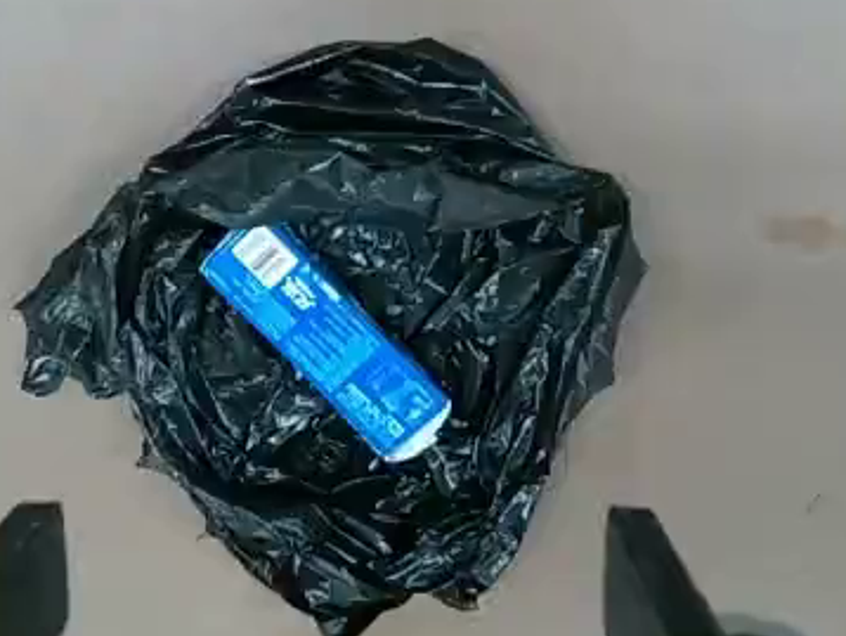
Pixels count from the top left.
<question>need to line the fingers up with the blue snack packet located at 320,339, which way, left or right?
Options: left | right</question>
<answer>left</answer>
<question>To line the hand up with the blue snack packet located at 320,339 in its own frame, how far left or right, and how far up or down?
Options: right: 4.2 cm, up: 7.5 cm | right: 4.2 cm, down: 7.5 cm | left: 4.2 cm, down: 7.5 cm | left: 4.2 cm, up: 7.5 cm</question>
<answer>left: 4.2 cm, down: 7.5 cm</answer>
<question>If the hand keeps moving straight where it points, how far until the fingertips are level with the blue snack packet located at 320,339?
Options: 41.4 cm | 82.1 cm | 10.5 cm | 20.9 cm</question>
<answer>41.4 cm</answer>
